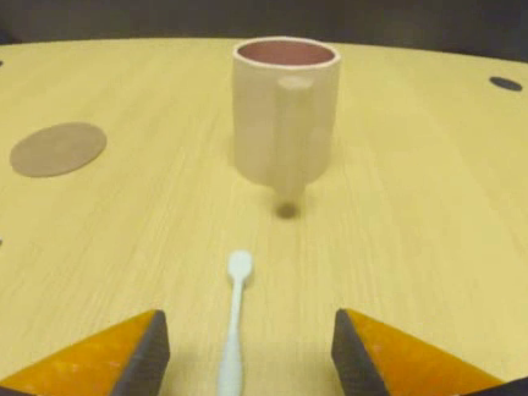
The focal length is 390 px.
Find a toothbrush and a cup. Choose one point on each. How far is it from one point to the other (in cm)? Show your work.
Toothbrush: at (227, 394), depth: about 14.8 cm
Cup: at (284, 110), depth: about 23.0 cm
Gap in the image plane: about 15.8 cm
Depth gap = 23.0 - 14.8 = 8.2 cm
Distance = sqrt(gap in the image plane^2 + depth gap^2) = sqrt(15.8^2 + 8.2^2) = 17.8 cm
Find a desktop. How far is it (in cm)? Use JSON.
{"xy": [504, 223], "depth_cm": 24.6}
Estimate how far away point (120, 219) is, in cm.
25.9
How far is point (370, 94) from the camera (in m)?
0.440
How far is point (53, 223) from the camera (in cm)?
25.3
